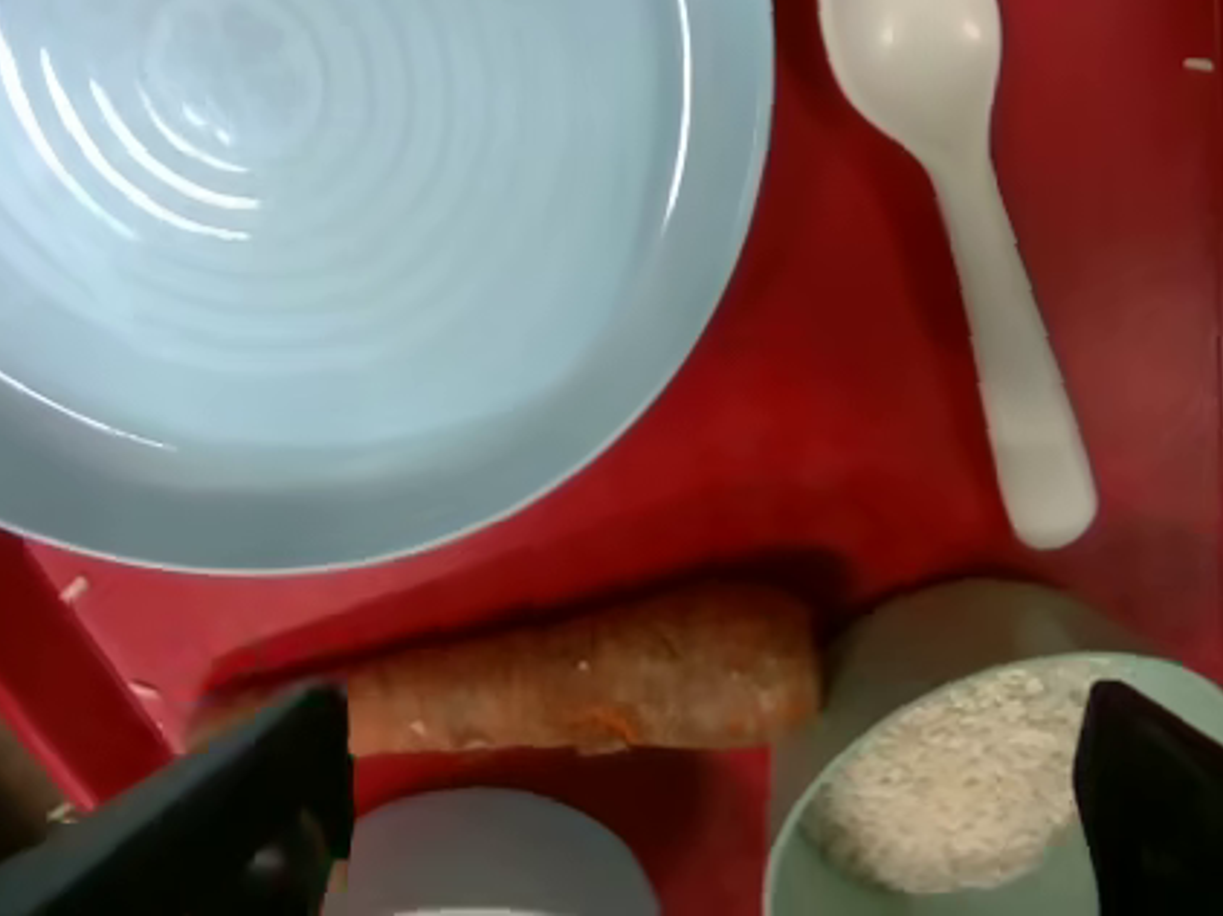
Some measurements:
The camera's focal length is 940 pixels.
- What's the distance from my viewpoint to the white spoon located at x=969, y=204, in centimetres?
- Somewhere near 19.0 centimetres.
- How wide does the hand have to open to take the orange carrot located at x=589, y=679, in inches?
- roughly 1.1 inches
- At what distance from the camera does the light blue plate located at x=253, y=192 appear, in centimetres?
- 17.5 centimetres or so.
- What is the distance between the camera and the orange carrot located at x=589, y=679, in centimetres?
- It's roughly 20.2 centimetres from the lens.
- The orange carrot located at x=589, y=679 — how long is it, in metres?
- Maybe 0.107 metres.
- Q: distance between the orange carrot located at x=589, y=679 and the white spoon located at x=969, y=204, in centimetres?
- About 12.7 centimetres, straight-line.
